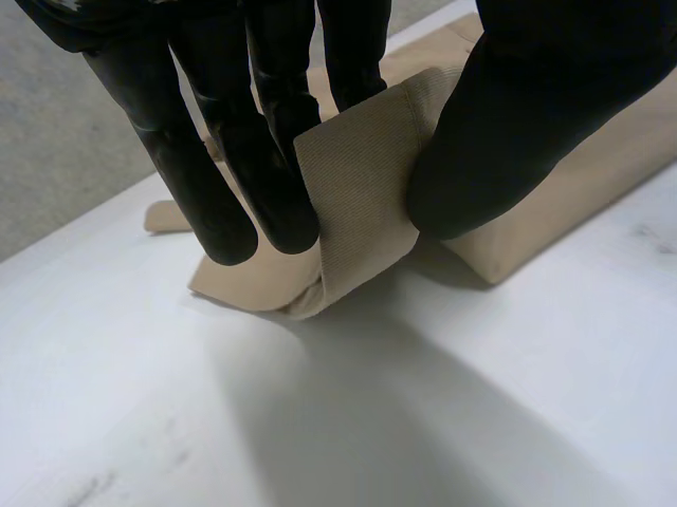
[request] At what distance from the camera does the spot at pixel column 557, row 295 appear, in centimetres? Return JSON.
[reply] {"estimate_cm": 18.0}
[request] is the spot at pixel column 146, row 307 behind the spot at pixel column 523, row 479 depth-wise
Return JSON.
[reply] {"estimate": true}
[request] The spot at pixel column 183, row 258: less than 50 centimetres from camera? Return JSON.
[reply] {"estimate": true}
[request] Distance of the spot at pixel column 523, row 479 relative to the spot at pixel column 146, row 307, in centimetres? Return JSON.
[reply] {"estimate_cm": 27.5}
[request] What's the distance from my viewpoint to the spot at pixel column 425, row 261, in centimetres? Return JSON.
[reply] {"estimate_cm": 22.7}
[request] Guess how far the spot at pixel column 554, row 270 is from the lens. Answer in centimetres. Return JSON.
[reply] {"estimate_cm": 19.1}
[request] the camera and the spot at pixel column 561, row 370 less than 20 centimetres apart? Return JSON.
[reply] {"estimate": true}
